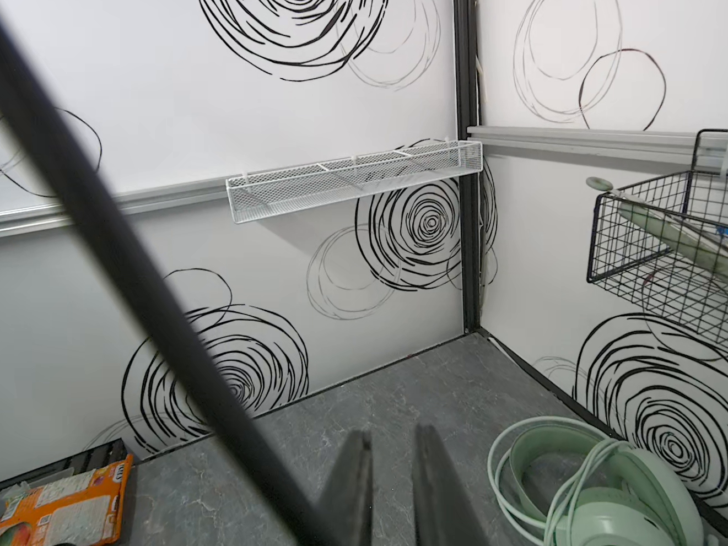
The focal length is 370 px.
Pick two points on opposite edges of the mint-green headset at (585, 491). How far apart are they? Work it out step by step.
Actual span ≈ 22.1 cm
Opposite edges: (494, 491), (686, 491)
Span in pixels = 686 − 494 = 192 px
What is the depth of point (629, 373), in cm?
57.0
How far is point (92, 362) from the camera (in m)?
0.60
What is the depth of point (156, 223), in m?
0.59
